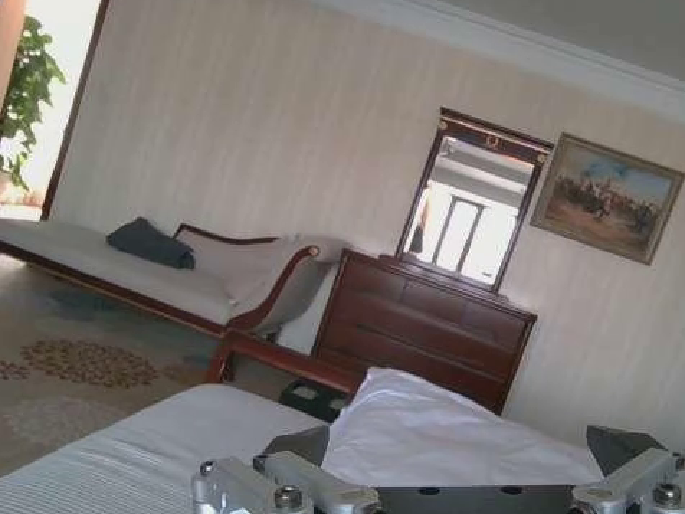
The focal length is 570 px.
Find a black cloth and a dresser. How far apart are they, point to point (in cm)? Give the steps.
Black cloth: at (135, 238), depth ~ 340.4 cm
Dresser: at (395, 314), depth ~ 324.4 cm
Gap across the image ~ 164.0 cm
Depth gap = 340.4 - 324.4 = 16.0 cm
Straight-line distance = sqrt(gap across the image**2 + depth gap**2) = sqrt(164.0**2 + 16.0**2) = 164.8 cm
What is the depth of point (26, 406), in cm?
204.4
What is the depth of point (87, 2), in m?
3.810
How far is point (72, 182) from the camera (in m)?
3.763
